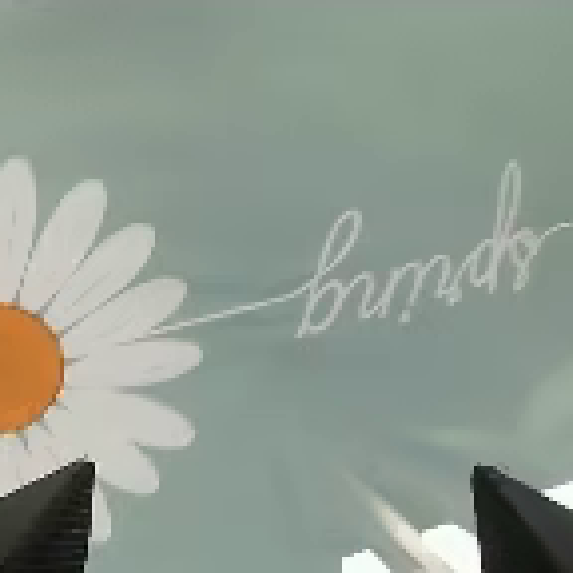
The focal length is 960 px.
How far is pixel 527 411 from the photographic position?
34.7 centimetres

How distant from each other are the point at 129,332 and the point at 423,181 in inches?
4.38

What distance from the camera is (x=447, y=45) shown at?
1.061 ft

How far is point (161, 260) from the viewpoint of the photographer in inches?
11.38

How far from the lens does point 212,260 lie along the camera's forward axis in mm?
296

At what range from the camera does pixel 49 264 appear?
0.276 meters

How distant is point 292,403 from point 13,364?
8.9cm

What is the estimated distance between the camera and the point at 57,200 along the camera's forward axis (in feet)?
0.906

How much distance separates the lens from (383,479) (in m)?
0.325

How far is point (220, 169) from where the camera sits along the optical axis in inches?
11.62

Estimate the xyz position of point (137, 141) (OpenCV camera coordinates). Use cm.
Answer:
(-4.4, -4.3, 28.4)

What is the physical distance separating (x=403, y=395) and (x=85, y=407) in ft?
0.357

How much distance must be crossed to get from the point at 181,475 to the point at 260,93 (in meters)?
0.121

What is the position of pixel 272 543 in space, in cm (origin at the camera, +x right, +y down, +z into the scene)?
(-0.5, 8.5, 31.1)

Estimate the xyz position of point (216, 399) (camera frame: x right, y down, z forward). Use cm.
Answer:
(-2.2, 3.6, 29.9)

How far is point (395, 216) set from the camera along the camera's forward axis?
12.58 inches

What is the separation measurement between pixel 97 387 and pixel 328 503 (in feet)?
0.292

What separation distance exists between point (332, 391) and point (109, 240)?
8.9 cm
